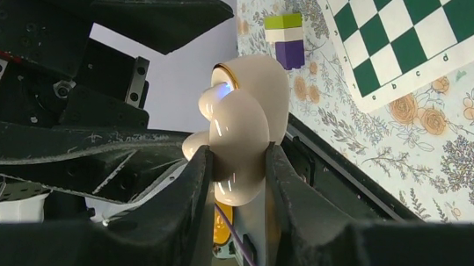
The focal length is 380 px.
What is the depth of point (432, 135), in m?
0.380
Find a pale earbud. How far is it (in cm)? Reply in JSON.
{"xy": [239, 128], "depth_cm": 13.7}
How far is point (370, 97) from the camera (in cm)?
45.4
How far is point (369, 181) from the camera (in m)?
0.489
